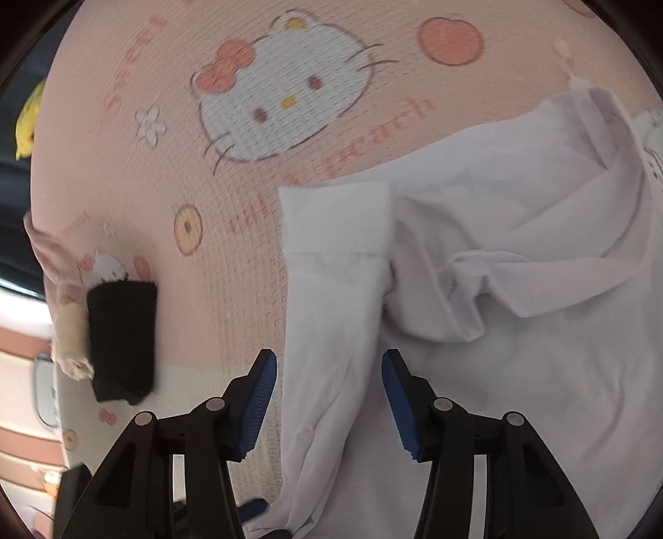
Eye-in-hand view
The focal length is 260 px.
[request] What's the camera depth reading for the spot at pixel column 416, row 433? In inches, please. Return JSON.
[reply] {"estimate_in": 3}
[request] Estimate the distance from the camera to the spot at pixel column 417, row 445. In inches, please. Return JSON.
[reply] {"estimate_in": 3}
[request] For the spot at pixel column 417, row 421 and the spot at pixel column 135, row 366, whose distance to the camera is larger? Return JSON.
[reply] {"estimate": "spot at pixel column 135, row 366"}
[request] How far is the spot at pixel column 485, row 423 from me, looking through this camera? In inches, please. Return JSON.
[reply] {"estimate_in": 3}
